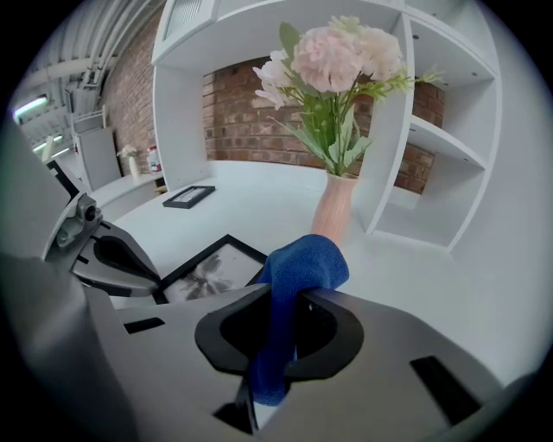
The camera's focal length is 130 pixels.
Prompt: Need to know if the blue cloth at (297,277) is further from the camera than the spot at (272,120).
Response: nope

Prompt: Taking 13 centimetres as the threshold, is the spot at (283,262) beyond it from the camera?
Response: nope

Prompt: Report the depth value at the spot at (265,204). Use cm. No need to be exact.
Response: The camera is separated from the spot at (265,204) by 36 centimetres.

Prompt: what depth is the spot at (330,143) at
Use cm. No need to be exact.
Response: The photo places the spot at (330,143) at a depth of 13 centimetres.

Prompt: does the spot at (330,195) sit closer to the lens than the spot at (366,167) does
Response: yep

